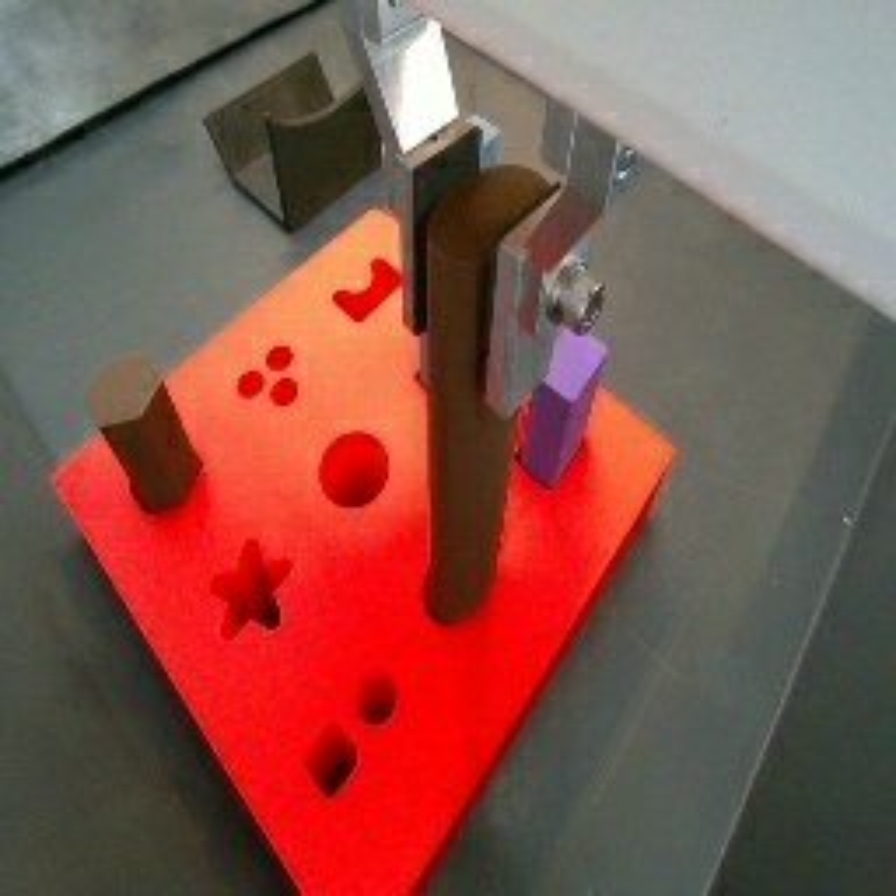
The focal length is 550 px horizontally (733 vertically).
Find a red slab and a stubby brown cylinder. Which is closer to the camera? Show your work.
Red slab: pixel (358, 729), depth ≈ 22.2 cm
Stubby brown cylinder: pixel (470, 449), depth ≈ 16.2 cm
Compare the depths: 16.2 < 22.2
Closer to the camera: stubby brown cylinder
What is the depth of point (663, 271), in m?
0.424
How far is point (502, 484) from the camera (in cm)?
18.4
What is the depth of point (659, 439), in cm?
28.9
